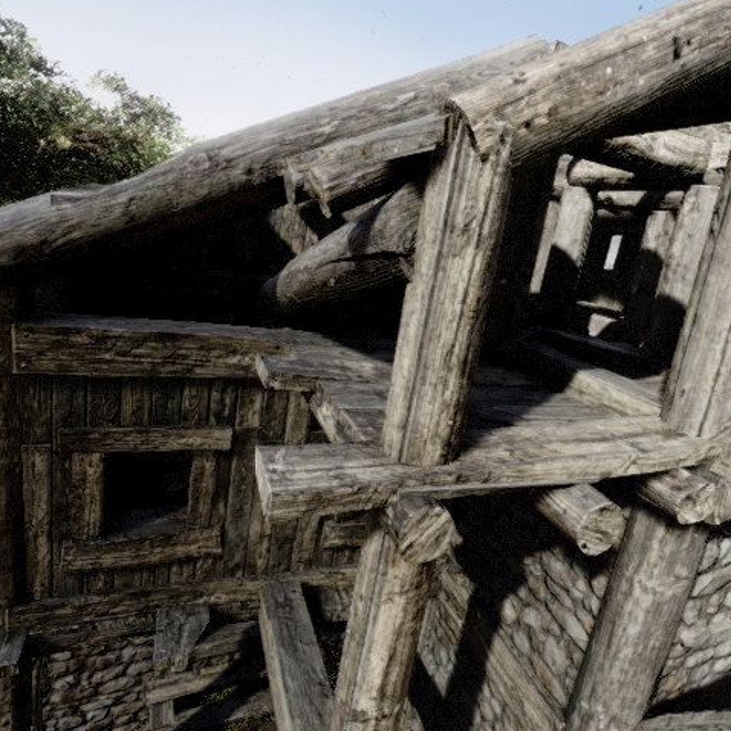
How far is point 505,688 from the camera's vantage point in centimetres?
478

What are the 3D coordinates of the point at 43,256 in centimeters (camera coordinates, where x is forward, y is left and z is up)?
(378, 232, 79)

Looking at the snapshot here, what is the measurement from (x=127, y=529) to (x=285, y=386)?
2.56m

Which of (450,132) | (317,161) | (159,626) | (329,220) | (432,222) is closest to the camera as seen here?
(450,132)

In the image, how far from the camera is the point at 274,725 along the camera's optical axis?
781 cm

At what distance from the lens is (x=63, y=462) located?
4418 mm

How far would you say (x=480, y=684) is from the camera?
529 cm

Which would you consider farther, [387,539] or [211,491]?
[211,491]

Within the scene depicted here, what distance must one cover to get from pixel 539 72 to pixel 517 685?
5.12 metres

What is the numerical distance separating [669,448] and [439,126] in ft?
7.80

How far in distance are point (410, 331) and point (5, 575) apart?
4451mm

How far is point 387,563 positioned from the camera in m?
2.64

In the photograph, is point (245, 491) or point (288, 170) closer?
point (288, 170)

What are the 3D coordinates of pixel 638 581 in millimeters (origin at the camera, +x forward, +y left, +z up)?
(3452, -2037, -1610)

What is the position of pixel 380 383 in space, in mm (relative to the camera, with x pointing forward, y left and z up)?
(3817, -128, -139)

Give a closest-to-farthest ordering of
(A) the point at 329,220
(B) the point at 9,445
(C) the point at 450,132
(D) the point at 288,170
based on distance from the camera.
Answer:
1. (C) the point at 450,132
2. (D) the point at 288,170
3. (B) the point at 9,445
4. (A) the point at 329,220

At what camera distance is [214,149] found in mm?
3941

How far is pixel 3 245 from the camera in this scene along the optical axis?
3.68 meters

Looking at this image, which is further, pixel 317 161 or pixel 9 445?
pixel 9 445

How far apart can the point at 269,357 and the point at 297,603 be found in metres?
2.82

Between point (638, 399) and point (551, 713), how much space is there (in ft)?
9.61

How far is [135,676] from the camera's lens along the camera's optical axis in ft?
25.4

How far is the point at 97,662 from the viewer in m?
7.43
